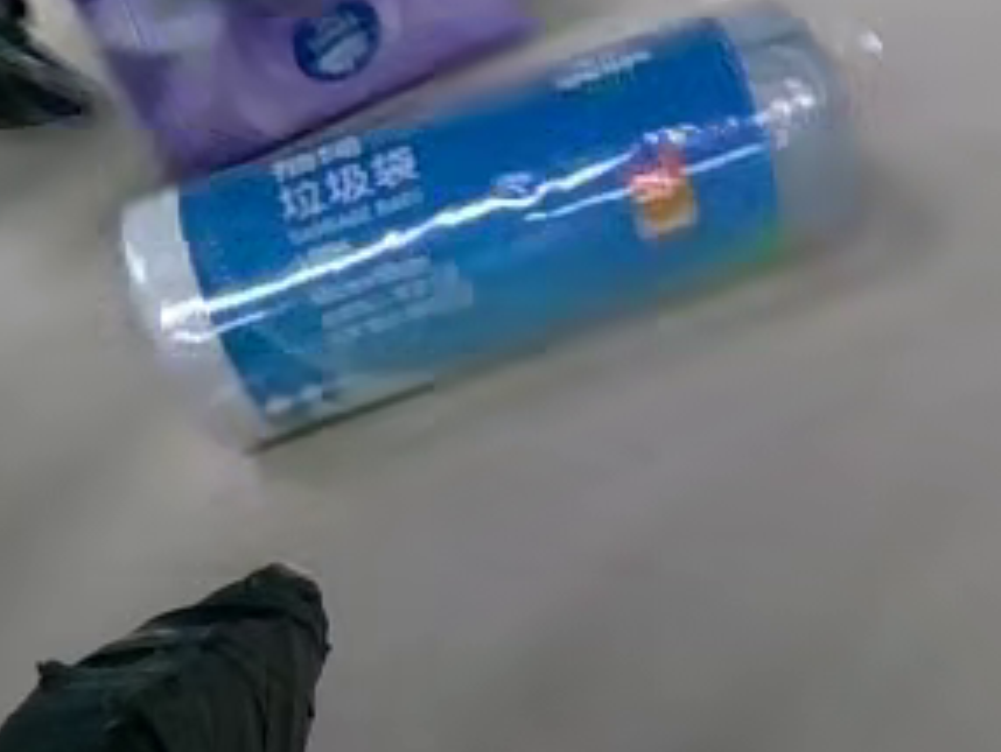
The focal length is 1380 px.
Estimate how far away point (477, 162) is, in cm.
27.6
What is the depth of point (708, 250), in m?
0.288
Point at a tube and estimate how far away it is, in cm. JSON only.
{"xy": [488, 208], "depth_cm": 27.4}
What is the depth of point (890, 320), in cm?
28.5
